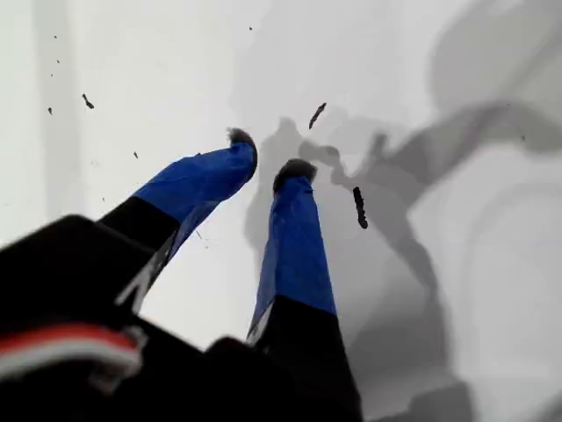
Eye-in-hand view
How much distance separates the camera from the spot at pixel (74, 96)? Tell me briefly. Roughly 0.228 metres.
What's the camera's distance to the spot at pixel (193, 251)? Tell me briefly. It's 0.216 metres away.
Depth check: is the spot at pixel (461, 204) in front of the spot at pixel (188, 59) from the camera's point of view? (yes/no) Yes
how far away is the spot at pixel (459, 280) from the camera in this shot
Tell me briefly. The spot at pixel (459, 280) sits about 0.164 metres away.
